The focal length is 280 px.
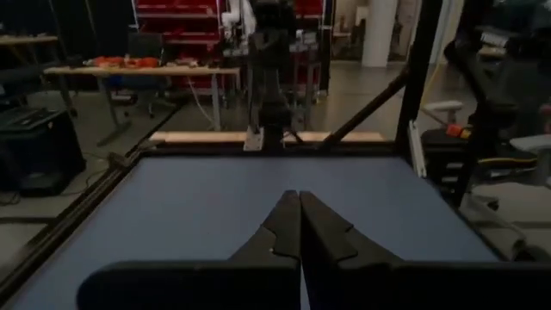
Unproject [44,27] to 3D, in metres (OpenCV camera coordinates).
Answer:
(-3.186, -1.783, 3.772)

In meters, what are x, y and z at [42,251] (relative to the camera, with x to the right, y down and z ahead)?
(-0.375, 0.149, 0.441)

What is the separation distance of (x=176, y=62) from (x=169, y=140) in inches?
99.42

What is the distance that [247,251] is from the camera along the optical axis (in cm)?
6.2

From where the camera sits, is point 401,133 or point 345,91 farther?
point 345,91

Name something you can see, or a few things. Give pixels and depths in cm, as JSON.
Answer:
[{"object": "pale wooden strip", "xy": [207, 136], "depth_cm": 90.5}]

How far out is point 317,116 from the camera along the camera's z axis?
3619 mm

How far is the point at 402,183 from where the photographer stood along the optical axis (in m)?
0.654

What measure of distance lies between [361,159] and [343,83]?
4.664 meters

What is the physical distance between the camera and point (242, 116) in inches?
144.59

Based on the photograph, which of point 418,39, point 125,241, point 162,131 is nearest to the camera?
point 125,241

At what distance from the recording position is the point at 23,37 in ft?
10.672

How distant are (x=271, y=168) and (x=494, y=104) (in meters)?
0.617

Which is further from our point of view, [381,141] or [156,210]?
[381,141]

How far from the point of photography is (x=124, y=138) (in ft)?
10.270

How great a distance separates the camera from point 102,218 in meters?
0.534

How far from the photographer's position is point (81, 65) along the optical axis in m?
2.855

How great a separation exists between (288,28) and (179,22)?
4.023m
